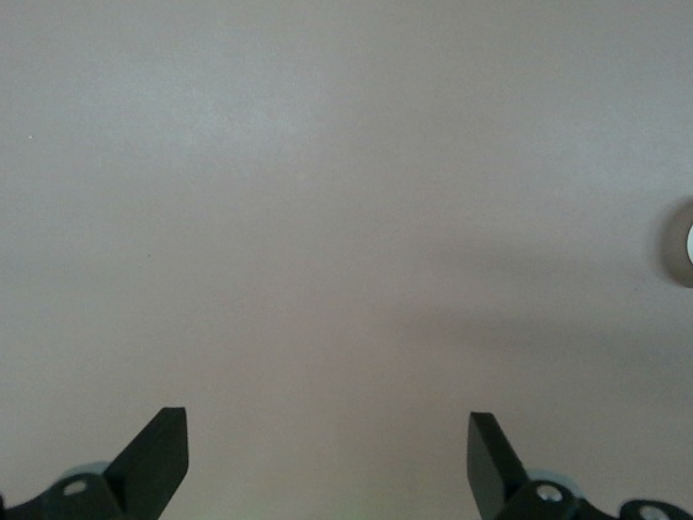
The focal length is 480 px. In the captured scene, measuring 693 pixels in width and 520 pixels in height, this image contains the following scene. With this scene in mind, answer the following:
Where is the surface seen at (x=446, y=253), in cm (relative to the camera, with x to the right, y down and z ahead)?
(12.8, -0.9, 61.1)

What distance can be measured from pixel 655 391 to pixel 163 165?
714 millimetres

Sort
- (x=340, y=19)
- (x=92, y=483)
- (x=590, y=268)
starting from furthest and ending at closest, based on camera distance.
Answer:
(x=590, y=268) > (x=340, y=19) > (x=92, y=483)

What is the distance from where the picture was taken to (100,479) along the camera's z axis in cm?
10.8

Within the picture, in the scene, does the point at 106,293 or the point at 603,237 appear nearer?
the point at 603,237

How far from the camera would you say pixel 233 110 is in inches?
23.32

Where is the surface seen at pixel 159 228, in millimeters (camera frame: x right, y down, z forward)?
(-242, -41, 622)

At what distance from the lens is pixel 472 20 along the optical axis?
563 millimetres

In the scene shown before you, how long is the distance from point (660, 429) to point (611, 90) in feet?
1.497

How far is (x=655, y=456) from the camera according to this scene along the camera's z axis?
0.643 metres

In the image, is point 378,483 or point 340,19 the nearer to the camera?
point 340,19

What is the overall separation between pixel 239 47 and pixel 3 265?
424mm

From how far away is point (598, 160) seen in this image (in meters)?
0.583

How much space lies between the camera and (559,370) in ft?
2.066

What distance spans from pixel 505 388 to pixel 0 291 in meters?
0.690

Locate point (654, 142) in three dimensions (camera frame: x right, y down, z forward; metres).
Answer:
(0.381, -0.146, 0.577)

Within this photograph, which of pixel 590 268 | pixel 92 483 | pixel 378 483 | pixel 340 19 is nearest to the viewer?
pixel 92 483

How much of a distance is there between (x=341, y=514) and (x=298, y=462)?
101 millimetres

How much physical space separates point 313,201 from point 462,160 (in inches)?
7.61

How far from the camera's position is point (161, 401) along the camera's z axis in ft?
2.173

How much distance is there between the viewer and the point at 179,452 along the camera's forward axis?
0.482 ft

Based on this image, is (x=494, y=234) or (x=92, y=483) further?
(x=494, y=234)

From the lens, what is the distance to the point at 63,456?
26.88 inches
